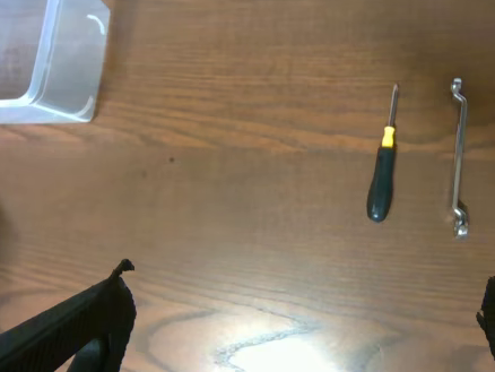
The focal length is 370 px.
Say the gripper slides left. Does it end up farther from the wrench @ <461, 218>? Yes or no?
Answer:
yes
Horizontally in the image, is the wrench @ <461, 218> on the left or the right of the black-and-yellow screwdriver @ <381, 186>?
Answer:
right
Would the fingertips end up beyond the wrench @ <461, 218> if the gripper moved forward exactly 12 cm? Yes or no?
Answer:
no
